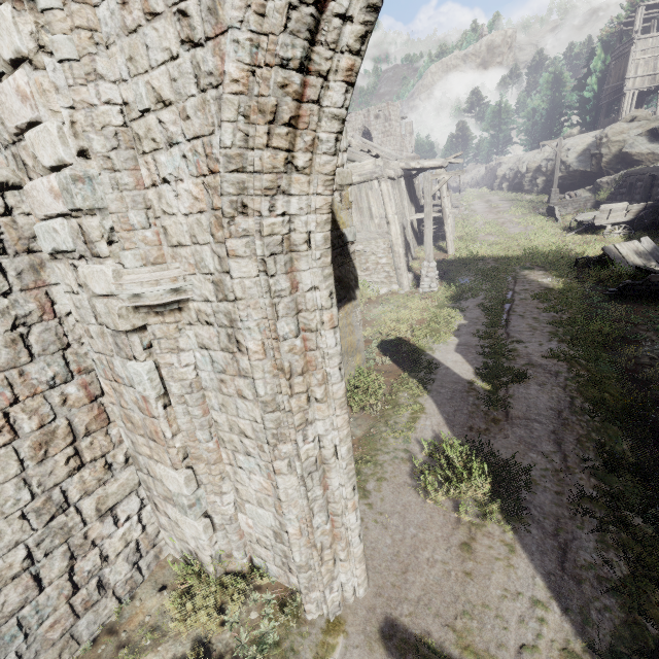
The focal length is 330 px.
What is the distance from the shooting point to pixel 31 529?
163 inches

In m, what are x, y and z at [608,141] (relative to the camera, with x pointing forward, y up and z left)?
(25.52, 14.55, -21.57)

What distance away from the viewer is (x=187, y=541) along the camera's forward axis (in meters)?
5.22

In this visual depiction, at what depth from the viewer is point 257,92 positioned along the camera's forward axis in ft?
7.74

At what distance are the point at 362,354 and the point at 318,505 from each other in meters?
5.79

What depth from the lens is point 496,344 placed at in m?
9.77

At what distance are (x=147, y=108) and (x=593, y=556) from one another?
7.65m

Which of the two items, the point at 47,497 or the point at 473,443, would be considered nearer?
the point at 47,497

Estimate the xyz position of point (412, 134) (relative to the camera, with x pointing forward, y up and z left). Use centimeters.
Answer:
(4094, 2424, -1030)

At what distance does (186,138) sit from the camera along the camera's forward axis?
2951 millimetres

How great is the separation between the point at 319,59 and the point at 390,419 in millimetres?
6960

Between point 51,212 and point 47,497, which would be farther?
point 47,497

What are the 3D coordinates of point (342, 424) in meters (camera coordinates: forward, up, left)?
(3.66, -1.06, -0.14)

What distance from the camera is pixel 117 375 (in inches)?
171

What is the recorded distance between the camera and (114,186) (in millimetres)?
3369

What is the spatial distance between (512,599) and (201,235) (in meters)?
5.93

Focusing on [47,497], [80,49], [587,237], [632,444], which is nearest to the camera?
[80,49]

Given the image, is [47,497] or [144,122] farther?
[47,497]

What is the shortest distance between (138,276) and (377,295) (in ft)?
39.1

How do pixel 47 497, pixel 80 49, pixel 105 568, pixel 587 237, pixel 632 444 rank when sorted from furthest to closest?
pixel 587 237
pixel 632 444
pixel 105 568
pixel 47 497
pixel 80 49

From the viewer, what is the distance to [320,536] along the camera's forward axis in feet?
13.1

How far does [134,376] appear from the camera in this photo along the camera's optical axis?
401 centimetres

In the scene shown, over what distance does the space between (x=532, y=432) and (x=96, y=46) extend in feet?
28.1
